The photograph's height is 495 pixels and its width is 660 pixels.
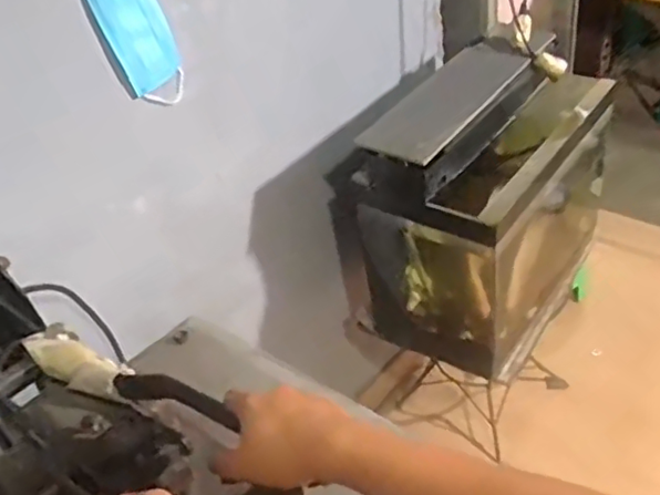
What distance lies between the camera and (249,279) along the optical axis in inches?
49.10

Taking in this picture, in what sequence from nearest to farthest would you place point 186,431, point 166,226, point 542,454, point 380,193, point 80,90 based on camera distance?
point 186,431 < point 80,90 < point 166,226 < point 380,193 < point 542,454

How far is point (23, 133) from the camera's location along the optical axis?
938 millimetres

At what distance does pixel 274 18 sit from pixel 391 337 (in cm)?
70.8

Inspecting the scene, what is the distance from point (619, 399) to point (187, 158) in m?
1.438

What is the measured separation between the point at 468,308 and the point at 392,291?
0.183 metres

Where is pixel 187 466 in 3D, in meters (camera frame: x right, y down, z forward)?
(-0.130, 0.212, 0.641)

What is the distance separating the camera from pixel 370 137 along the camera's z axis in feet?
3.757

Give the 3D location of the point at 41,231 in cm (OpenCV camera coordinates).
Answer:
(-38.2, -1.8, 97.6)

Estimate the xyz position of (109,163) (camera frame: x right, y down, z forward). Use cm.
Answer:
(-31.0, -12.0, 102.6)

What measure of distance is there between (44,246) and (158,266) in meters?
0.175

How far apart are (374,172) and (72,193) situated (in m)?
0.485

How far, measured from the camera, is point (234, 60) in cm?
113.9

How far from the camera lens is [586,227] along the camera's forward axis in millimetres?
1605

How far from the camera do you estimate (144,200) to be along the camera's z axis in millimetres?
1075

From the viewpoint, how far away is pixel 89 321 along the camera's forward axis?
0.986m

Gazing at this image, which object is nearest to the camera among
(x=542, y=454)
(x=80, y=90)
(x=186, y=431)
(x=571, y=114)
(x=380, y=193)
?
(x=186, y=431)

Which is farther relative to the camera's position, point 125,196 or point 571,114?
point 571,114

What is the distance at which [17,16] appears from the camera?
0.900 metres

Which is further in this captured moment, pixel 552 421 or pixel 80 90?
pixel 552 421

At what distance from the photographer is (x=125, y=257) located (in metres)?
1.065

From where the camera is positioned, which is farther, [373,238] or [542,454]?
[542,454]

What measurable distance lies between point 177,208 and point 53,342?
471 millimetres
